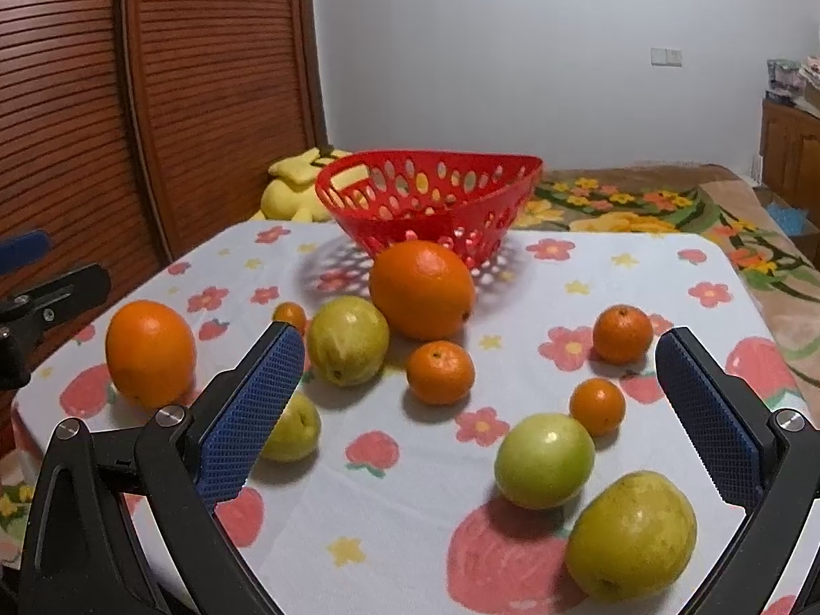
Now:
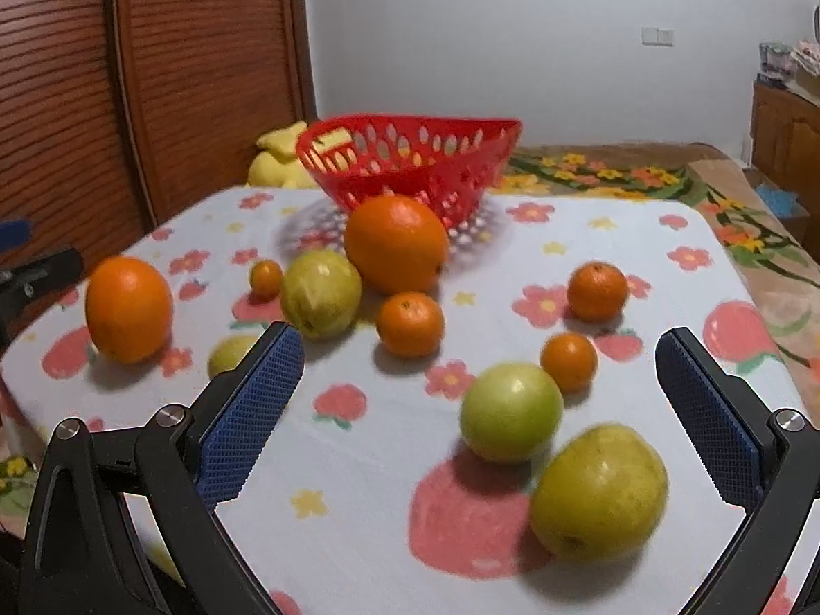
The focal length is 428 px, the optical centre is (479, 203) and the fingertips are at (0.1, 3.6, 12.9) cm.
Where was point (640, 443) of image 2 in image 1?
[671, 491]
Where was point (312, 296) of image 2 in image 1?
[340, 346]
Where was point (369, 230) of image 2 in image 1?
[394, 277]
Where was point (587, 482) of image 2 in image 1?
[624, 531]
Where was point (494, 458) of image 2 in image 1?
[529, 506]
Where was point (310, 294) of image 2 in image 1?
[339, 344]
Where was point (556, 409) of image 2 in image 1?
[589, 458]
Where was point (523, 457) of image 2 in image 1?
[557, 504]
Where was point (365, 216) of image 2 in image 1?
[390, 262]
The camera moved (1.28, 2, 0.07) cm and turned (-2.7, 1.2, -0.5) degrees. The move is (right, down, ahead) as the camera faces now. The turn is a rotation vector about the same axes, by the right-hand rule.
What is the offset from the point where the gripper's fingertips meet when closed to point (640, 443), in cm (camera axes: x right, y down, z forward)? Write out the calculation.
In image 1: (671, 491)
Lens distortion: too large to triangulate
Depth ~ 15.2 cm
Right of the camera ~ 6.9 cm
Down from the camera ~ 10.2 cm
From the fingertips = (right, down, depth) - fingertips = (6.9, 10.2, 15.2) - (0.1, 3.6, 12.9) = (6.8, 6.6, 2.3) cm
Between the fingers? no
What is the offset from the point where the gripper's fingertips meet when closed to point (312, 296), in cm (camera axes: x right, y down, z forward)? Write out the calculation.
In image 1: (340, 346)
Lens distortion: too large to triangulate
Depth ~ 27.0 cm
Right of the camera ~ -11.4 cm
Down from the camera ~ 6.3 cm
From the fingertips = (right, down, depth) - fingertips = (-11.4, 6.3, 27.0) - (0.1, 3.6, 12.9) = (-11.5, 2.7, 14.1) cm
Between the fingers? no
